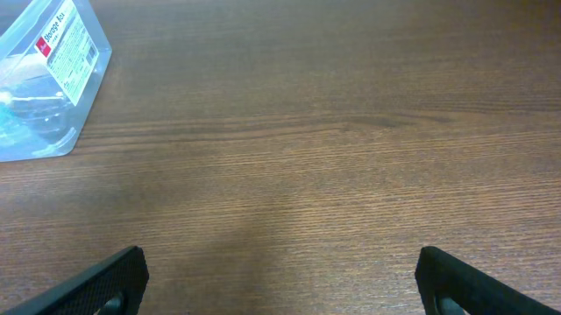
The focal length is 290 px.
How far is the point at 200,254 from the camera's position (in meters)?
0.200

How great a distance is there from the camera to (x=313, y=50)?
1.095 ft

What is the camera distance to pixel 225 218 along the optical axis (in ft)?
0.705

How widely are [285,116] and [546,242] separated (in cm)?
21.9

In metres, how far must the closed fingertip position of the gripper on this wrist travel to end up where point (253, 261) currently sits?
0.109

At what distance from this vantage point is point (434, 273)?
83mm

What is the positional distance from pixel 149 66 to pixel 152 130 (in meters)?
0.102

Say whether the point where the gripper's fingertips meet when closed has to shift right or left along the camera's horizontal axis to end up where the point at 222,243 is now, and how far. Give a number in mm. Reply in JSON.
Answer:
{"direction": "left", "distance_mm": 40}

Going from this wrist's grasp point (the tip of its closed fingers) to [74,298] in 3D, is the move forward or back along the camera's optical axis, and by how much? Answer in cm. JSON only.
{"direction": "back", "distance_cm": 3.1}

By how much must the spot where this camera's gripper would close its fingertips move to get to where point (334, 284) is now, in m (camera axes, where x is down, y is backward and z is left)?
(0.049, -0.091, -0.037)

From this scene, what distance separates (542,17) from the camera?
1.175 feet

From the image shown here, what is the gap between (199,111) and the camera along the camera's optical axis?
28.1 centimetres

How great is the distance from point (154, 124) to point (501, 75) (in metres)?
0.361

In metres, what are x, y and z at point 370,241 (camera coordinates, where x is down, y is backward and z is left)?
(0.061, -0.201, -0.065)

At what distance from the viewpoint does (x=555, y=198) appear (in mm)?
216

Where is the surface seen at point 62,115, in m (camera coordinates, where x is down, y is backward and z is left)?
(-0.034, -0.239, 0.182)

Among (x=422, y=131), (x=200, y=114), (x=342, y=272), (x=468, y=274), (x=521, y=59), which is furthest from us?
(x=521, y=59)

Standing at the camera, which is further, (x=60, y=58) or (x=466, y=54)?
(x=466, y=54)

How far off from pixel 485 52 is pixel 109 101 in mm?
418

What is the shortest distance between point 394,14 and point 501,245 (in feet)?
1.008

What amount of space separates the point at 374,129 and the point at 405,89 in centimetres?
6.8

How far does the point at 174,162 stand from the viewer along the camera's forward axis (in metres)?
0.247

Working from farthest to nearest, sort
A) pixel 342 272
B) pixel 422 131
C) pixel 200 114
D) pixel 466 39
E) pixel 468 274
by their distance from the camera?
1. pixel 466 39
2. pixel 200 114
3. pixel 422 131
4. pixel 342 272
5. pixel 468 274

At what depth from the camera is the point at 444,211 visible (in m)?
0.212

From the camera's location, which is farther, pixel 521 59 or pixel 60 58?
pixel 521 59

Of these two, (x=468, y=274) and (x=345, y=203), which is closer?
(x=468, y=274)

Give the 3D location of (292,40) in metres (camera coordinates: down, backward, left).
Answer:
(-0.142, -0.347, -0.018)
